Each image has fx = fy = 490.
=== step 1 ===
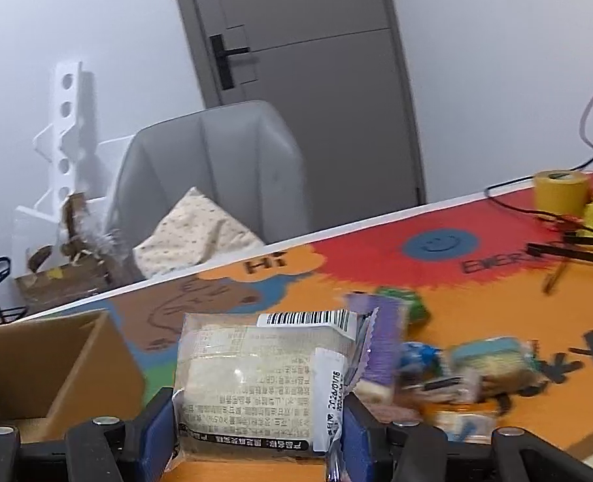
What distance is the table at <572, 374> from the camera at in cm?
around 32.4 centimetres
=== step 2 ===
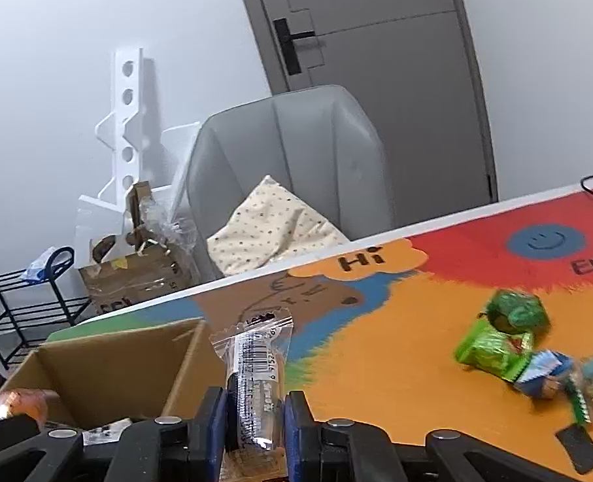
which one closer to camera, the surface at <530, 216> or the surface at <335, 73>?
the surface at <530, 216>
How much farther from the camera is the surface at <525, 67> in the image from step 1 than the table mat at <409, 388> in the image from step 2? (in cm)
82.4 centimetres
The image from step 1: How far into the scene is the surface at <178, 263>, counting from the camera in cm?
around 113.5 centimetres
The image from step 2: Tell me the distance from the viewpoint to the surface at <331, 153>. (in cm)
around 115.0 centimetres
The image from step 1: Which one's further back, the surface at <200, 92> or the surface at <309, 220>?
the surface at <200, 92>
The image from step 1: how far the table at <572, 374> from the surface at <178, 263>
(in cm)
around 95.1 centimetres
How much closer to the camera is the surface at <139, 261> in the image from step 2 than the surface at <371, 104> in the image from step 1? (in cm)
28.9 centimetres
